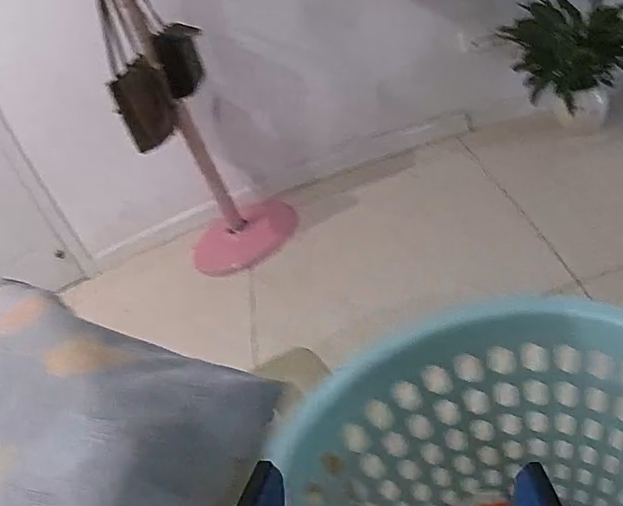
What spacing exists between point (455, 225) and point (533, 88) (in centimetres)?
56.3

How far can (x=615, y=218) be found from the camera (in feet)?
4.12

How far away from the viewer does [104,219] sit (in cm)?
195.0

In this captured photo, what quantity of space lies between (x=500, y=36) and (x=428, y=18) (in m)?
0.24

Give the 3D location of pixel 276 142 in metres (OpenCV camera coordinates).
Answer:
(-0.130, -0.391, 1.857)

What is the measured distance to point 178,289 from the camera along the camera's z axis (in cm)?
170.5

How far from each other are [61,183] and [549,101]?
1744 mm

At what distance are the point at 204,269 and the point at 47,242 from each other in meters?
0.80

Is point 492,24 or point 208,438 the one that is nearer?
point 208,438

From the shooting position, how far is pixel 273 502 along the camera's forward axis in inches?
4.06

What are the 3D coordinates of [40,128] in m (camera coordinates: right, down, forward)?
(-0.980, -0.477, 1.704)

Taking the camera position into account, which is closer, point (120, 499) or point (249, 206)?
point (120, 499)

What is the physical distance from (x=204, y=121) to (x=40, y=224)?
78.1cm

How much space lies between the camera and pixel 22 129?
169.7 centimetres

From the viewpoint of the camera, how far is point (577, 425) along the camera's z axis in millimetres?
299

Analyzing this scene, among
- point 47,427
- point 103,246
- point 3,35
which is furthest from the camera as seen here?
point 103,246

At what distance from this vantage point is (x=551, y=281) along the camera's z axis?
46.10 inches

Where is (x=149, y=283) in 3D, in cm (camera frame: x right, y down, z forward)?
(-57.0, 8.9, 181.6)

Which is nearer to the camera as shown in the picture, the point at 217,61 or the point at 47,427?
the point at 47,427

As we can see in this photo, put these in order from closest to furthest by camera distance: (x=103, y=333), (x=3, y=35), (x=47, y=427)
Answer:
(x=47, y=427)
(x=103, y=333)
(x=3, y=35)

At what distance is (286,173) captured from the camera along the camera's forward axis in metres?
1.93

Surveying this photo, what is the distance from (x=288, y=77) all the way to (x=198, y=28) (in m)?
0.35

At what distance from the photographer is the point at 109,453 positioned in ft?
0.70
